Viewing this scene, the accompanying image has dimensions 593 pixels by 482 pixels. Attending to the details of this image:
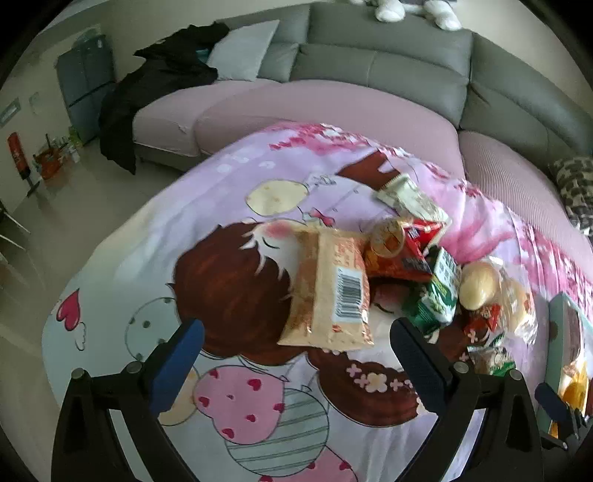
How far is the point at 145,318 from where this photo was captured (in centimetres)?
15.7

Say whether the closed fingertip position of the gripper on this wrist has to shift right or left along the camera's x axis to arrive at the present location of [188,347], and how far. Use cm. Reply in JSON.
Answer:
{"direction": "left", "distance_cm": 4.7}

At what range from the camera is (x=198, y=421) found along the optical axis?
0.118 meters

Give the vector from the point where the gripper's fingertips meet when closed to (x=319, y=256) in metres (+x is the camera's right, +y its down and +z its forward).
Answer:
(0.018, -0.034, 0.038)

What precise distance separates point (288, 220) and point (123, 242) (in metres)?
0.192

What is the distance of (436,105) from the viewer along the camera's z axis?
0.614 metres

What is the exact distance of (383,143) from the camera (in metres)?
0.367

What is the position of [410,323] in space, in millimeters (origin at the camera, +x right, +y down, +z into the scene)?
(54, 32, 94)

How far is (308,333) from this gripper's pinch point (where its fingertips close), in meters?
0.024

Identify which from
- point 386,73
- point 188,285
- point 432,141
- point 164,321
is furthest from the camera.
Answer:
point 386,73

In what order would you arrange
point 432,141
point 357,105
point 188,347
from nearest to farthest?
point 188,347, point 432,141, point 357,105

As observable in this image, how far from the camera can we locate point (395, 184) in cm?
23.6

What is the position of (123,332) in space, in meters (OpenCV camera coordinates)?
(-0.147, 0.066, 0.147)

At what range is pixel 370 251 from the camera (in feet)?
0.591

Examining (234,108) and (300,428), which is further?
(234,108)

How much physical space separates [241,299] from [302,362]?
68 millimetres

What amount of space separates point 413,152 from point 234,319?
0.422m

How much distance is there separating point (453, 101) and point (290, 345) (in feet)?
3.300

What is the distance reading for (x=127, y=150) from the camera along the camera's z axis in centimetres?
87.0

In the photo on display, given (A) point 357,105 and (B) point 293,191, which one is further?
(A) point 357,105

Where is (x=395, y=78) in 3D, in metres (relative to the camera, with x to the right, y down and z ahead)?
(0.392, -0.689, 0.625)

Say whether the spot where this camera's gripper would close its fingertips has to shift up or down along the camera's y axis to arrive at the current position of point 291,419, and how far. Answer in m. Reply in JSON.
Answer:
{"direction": "down", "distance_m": 0.076}

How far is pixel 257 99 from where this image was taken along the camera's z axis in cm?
55.6

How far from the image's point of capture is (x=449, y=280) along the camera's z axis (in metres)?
0.159

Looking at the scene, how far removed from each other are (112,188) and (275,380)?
1554 mm

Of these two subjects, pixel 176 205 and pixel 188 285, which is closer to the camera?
pixel 188 285

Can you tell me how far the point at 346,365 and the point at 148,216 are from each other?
0.258 metres
